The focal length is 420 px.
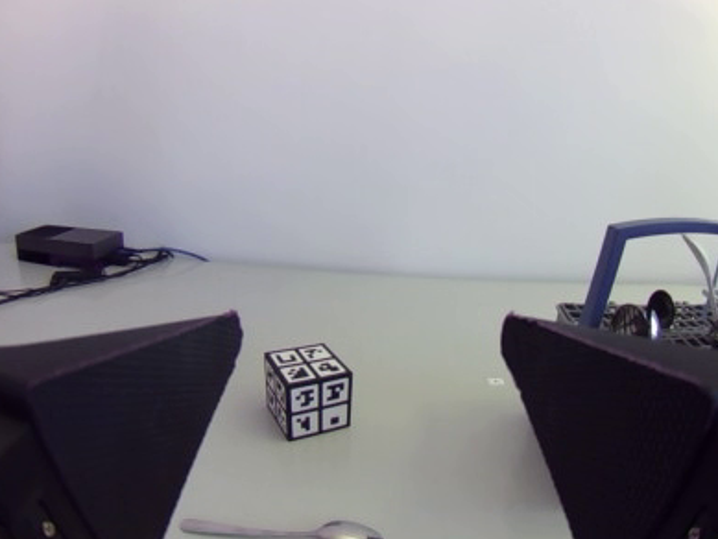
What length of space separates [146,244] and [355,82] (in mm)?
554

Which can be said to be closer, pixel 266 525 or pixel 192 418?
pixel 192 418

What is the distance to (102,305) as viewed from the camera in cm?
55.8

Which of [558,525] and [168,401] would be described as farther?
[558,525]

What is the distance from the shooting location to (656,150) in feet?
2.346

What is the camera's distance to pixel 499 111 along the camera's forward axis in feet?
2.355

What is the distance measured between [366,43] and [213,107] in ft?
1.054

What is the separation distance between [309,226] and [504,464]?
587 millimetres

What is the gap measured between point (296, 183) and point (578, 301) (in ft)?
1.879

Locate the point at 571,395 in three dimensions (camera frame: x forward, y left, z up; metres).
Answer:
(0.075, -0.043, -0.027)

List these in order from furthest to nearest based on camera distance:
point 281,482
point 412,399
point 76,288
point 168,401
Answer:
point 76,288 > point 412,399 > point 281,482 > point 168,401

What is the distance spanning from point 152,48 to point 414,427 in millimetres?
836

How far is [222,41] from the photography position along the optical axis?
69.7 cm

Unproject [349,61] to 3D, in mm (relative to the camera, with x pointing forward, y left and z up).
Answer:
(703, 19, 381)

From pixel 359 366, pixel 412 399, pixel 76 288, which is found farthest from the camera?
pixel 76 288

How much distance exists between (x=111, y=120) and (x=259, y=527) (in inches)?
33.28

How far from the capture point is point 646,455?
5.0 centimetres

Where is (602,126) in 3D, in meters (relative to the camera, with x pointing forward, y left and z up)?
(0.710, -0.496, 0.280)

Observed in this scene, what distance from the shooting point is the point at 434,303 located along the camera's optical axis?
67.4 cm

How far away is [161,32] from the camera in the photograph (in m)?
0.692

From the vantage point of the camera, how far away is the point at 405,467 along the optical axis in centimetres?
31.6

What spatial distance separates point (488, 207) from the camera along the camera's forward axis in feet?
2.538
